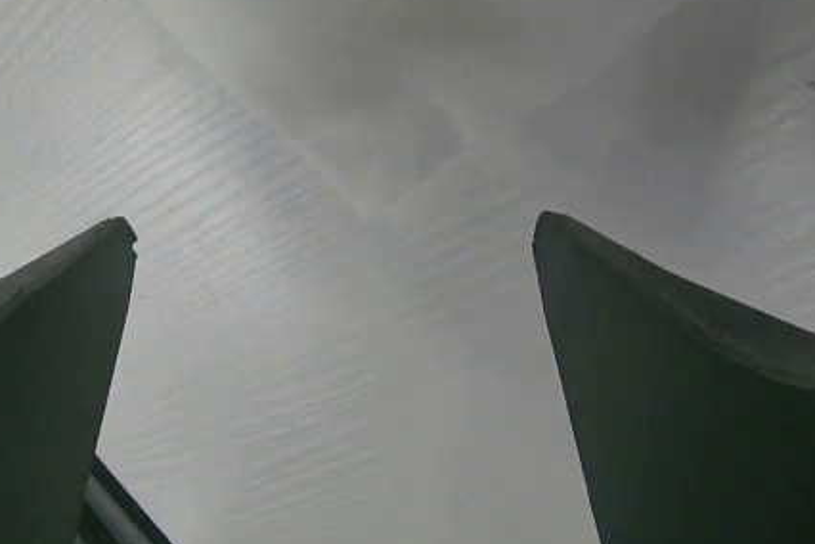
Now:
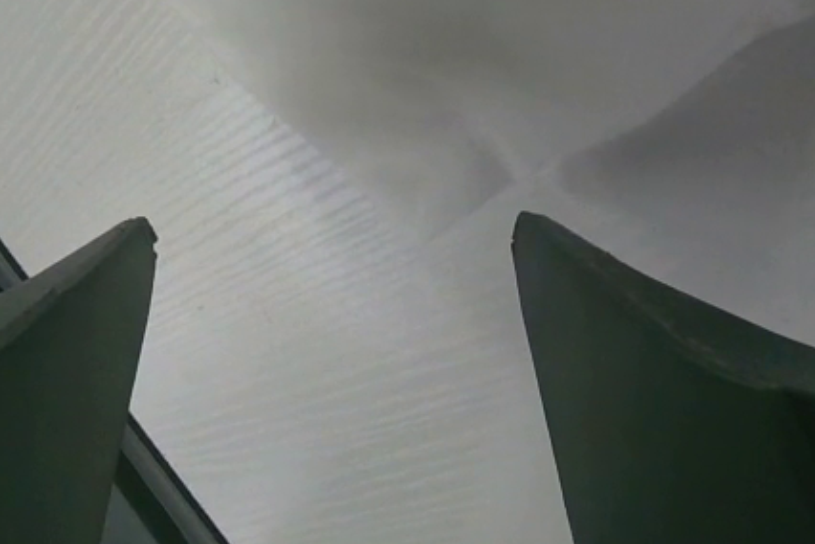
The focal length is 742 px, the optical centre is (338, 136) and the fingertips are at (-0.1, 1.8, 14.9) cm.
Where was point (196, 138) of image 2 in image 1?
[140, 122]
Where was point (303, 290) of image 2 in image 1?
[249, 270]
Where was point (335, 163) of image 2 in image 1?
[289, 140]
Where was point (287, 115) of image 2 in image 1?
[247, 94]
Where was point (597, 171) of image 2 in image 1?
[539, 133]
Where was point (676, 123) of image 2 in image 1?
[607, 85]
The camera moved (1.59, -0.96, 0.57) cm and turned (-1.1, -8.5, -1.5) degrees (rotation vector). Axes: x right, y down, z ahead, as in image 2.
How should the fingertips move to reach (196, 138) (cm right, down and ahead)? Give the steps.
Match in image 1: (140, 122)
Lens distortion: small
Without the rotation = (140, 122) rotated by (1.1, 8.5, 1.5) degrees = (255, 105)
Parallax in x = 255 - 196 = 59 px
Pixels from centre = 255 - 338 = -83 px
Depth = (focal length * move right - pixels from centre * move ahead) / parallax = (742 * 1.59 - (-83) * 0.57) / 59 = (1179.78 - (-47.31)) / 59 = 1227.09 / 59 = 20.8 cm
Right of the camera = (x - centre x) * depth / focal length = (196 - 338) * 20.8 / 742 = -4.0 cm
Down from the camera = (y - centre y) * depth / focal length = (138 - 136) * 20.8 / 742 = 0.1 cm
From the fingertips = (right, down, depth) - fingertips = (-4.0, 0.1, 20.8) - (-0.1, 1.8, 14.9) = (-3.9, -1.7, 5.9) cm
If I closed now, would that point be between the fingertips? no
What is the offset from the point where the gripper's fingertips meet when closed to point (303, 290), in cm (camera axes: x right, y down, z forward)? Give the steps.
Match in image 1: (249, 270)
Lens distortion: small
Without the rotation = (249, 270) rotated by (1.1, 8.5, 1.5) degrees = (356, 254)
Parallax in x = 356 - 303 = 53 px
Pixels from centre = 356 - 338 = 18 px
Depth = (focal length * move right - pixels from centre * move ahead) / parallax = (742 * 1.59 - 18 * 0.57) / 53 = (1179.78 - 10.26) / 53 = 1169.52 / 53 = 22.1 cm
Right of the camera = (x - centre x) * depth / focal length = (303 - 338) * 22.1 / 742 = -1.0 cm
Down from the camera = (y - centre y) * depth / focal length = (290 - 136) * 22.1 / 742 = 4.6 cm
From the fingertips = (right, down, depth) - fingertips = (-1.0, 4.6, 22.1) - (-0.1, 1.8, 14.9) = (-0.9, 2.8, 7.2) cm
If I closed now, would that point be between the fingertips? no
